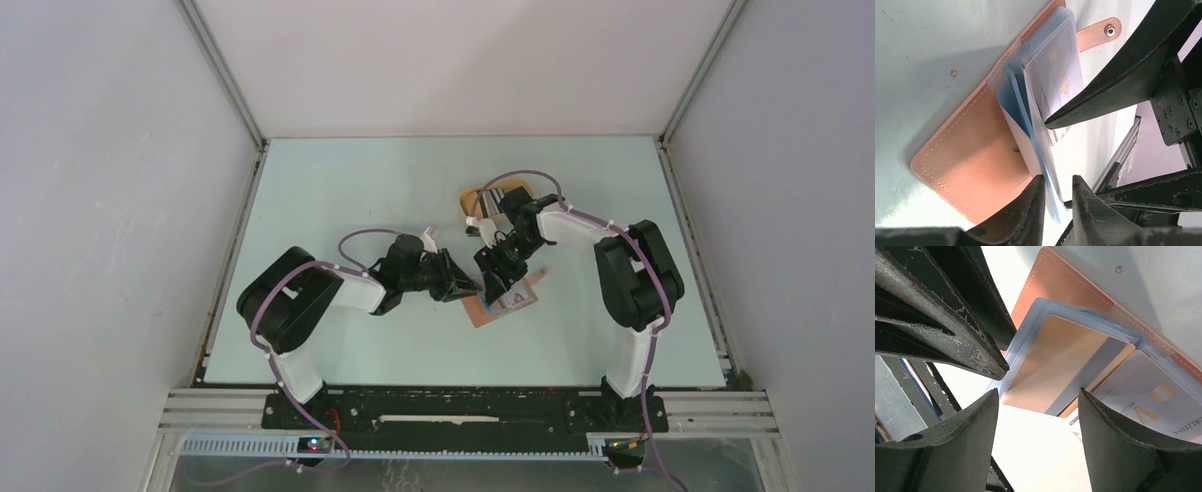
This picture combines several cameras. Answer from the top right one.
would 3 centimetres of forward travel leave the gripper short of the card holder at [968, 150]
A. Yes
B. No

B

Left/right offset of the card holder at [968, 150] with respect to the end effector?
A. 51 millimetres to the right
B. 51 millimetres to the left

B

